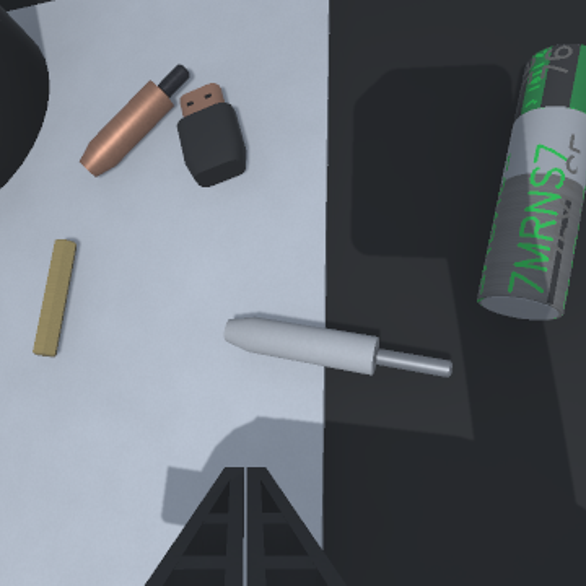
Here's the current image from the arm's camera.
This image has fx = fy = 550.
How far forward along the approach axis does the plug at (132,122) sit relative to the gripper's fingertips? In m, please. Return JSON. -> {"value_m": 0.083}
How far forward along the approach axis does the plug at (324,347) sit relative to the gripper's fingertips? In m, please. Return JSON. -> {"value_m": 0.026}
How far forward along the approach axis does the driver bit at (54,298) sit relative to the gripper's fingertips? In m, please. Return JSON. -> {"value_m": 0.062}
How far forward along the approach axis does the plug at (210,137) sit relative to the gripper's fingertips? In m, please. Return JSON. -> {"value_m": 0.068}
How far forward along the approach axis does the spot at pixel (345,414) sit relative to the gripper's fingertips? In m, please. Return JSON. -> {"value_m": 0.026}
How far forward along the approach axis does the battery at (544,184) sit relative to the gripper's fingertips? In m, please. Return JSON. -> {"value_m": 0.025}
